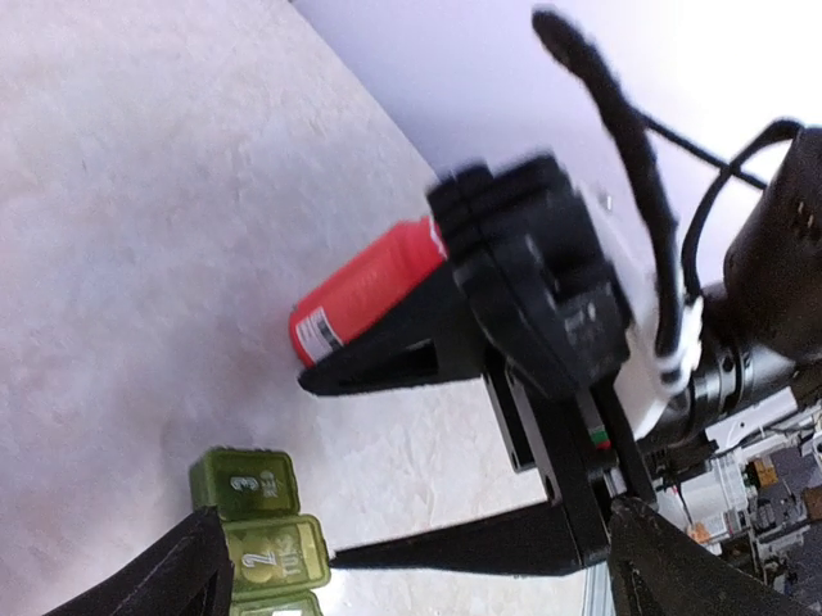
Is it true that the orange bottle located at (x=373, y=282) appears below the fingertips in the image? no
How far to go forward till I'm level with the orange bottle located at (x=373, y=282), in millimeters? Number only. 132
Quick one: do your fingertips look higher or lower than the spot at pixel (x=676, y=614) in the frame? higher
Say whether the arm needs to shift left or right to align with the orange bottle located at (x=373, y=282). left
